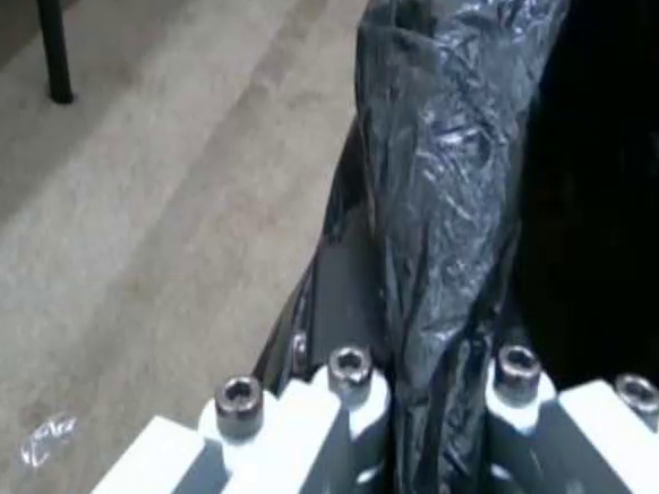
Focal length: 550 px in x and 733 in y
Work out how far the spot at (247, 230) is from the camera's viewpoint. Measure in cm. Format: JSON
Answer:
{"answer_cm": 65.3}
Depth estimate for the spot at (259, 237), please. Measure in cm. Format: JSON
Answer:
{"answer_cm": 64.9}
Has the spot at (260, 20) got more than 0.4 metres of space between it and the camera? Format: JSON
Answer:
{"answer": true}
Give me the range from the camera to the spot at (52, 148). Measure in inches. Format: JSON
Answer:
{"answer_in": 26.7}
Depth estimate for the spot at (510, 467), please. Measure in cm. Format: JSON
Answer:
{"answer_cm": 9.4}
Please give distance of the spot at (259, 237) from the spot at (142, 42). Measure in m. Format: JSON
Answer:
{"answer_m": 0.365}
